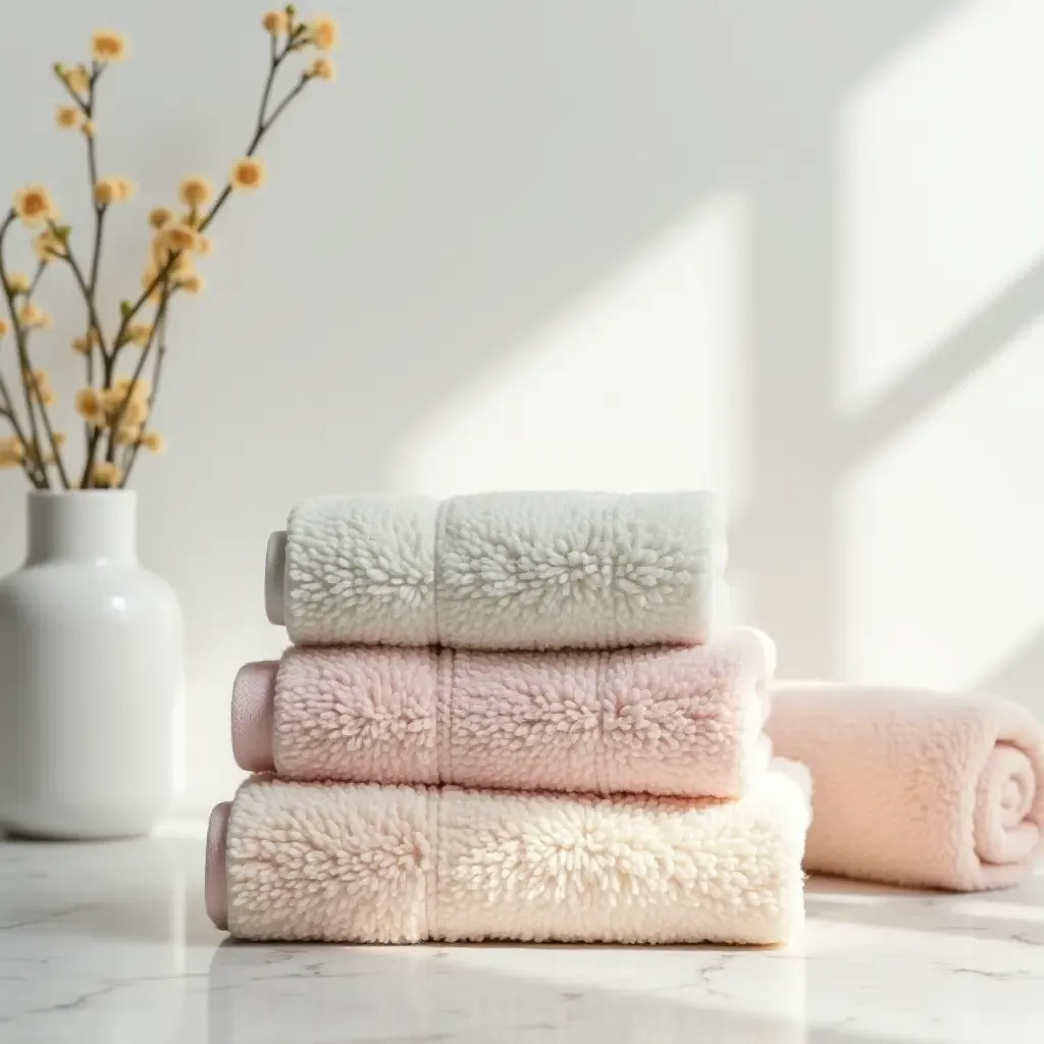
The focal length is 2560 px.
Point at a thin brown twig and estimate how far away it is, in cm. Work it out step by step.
Position in the image: (201, 226)
Endpoints: (82, 483), (301, 27)
Size in pixels = sqrt((301 - 82)^2 + (483 - 27)^2) = 506 px
True size: about 28.0 cm
Depth = focal length * true size / size in pixels = 2560 * 28.0 / 506 = 141.7 cm
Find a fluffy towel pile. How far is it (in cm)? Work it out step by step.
Position in the image: (509, 728)
Endpoints: (232, 720), (805, 778)
Size in pixels = sqrt((805 - 232)^2 + (778 - 720)^2) = 576 px
True size: about 25.5 cm
Depth = focal length * true size / size in pixels = 2560 * 25.5 / 576 = 113.3 cm
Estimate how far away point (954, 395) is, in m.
1.463
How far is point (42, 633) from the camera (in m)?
1.373
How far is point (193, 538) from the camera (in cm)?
148.5
